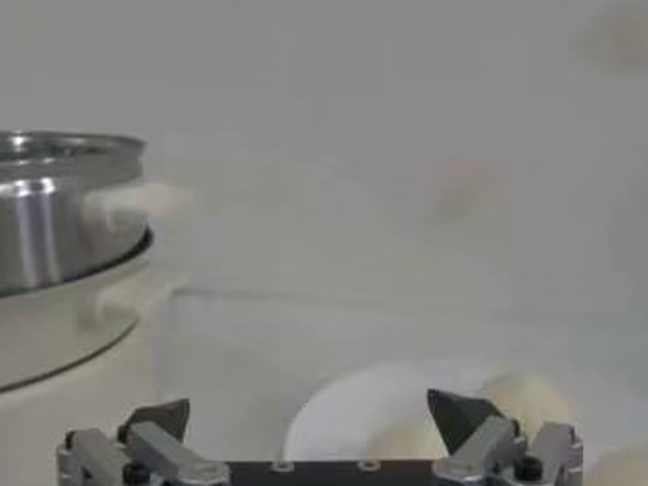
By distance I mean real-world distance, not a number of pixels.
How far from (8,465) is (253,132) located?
47.0 centimetres

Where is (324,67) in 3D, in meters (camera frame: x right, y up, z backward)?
(-0.002, 0.200, -0.693)

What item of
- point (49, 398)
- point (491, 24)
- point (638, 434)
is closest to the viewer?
point (49, 398)

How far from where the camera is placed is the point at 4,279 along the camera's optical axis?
32.2cm

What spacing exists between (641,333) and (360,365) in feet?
1.139

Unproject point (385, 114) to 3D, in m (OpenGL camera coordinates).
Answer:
(0.069, 0.146, -0.697)

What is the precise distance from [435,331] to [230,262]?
268mm

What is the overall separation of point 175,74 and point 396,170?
288mm

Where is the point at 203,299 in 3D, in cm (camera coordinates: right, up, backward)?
(-15.7, -7.2, -75.9)

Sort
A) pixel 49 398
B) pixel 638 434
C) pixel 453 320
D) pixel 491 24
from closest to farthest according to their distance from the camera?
pixel 49 398, pixel 638 434, pixel 491 24, pixel 453 320

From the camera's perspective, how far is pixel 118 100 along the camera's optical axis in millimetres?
726

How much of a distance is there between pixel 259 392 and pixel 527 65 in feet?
1.486

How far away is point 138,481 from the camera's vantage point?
0.144 metres

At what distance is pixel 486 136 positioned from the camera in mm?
690

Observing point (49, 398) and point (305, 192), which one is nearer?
point (49, 398)

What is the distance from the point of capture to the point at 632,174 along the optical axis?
0.683 metres

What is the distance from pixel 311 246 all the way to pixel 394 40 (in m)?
0.254

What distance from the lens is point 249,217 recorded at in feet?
2.407

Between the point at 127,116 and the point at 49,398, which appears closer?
the point at 49,398

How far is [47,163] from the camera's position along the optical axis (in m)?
0.337

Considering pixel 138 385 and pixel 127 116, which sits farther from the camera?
pixel 127 116

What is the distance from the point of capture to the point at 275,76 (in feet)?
2.302

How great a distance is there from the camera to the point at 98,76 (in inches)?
28.47
